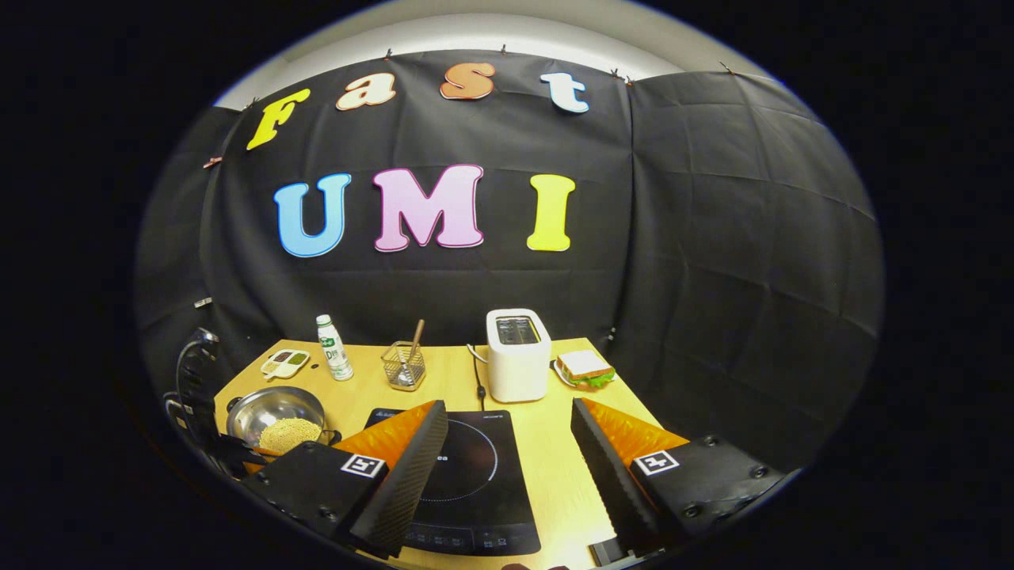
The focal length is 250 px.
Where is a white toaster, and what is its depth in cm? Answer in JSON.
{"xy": [516, 331], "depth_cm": 55.4}
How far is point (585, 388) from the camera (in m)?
0.54
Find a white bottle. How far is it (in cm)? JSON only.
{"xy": [329, 337], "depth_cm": 51.5}
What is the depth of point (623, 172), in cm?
92.5
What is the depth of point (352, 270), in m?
0.78
